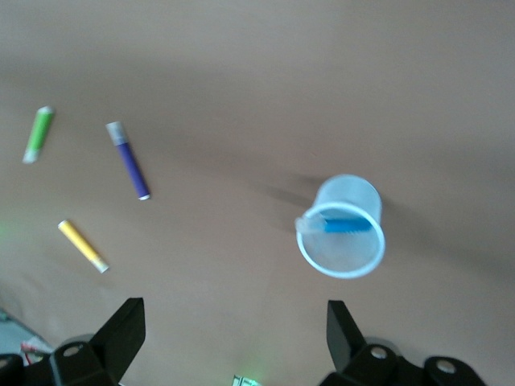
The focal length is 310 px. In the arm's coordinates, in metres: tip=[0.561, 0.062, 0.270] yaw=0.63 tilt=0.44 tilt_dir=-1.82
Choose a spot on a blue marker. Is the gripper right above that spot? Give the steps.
Blue marker: at (348, 223)
Spot straight below the gripper: (321, 163)
Gap right in the picture ≈ 0.043 m
Gap up in the picture ≈ -0.055 m
Picture right, in the arm's axes = (cos(yaw), sin(yaw)) = (cos(0.63), sin(0.63)) = (0.808, 0.589)
Picture up, in the arm's axes = (-sin(yaw), cos(yaw)) = (-0.589, 0.808)
Move = gap right × picture right + gap up × picture up = 0.043 × (0.808, 0.589) + (-0.055) × (-0.589, 0.808) = (0.067, -0.019) m
Target = tip + move = (0.561, 0.062) + (0.067, -0.019) = (0.628, 0.043) m
Length of the move = √(0.067² + (-0.019)²) = 0.070 m
Lined up (within 0.02 m)? 0.070 ≥ 0.02, so no
